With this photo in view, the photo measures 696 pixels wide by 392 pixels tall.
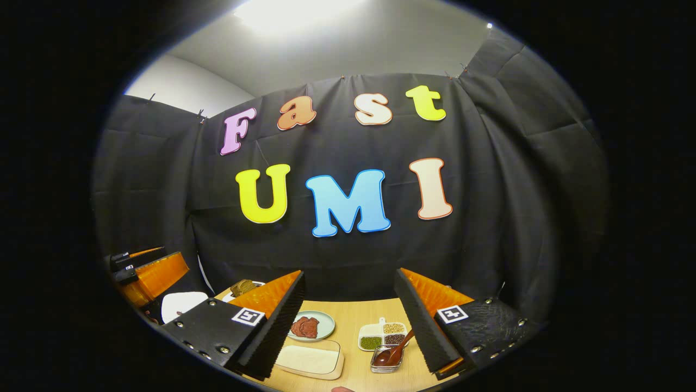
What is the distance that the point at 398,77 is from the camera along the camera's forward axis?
2.564 feet

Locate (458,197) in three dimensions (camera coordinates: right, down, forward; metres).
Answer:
(0.513, -0.009, 0.706)

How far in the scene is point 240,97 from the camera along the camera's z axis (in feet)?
5.588

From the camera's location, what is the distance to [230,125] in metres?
0.776

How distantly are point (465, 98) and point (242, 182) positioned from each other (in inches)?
53.69

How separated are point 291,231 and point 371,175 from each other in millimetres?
472

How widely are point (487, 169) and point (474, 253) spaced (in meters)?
0.463

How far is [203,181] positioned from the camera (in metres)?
0.748

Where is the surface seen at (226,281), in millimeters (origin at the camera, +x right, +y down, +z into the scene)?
(-736, 560, 745)

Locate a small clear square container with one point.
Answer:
[380, 365]

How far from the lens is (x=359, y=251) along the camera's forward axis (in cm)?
75.9

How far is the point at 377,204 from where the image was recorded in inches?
29.96

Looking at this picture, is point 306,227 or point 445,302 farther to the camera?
point 306,227

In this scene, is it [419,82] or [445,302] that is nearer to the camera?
[445,302]

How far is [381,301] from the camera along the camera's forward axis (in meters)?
0.630

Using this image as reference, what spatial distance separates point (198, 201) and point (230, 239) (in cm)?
32.5

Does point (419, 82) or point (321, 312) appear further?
point (419, 82)

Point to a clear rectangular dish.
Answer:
(338, 363)

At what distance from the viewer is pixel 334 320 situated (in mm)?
520
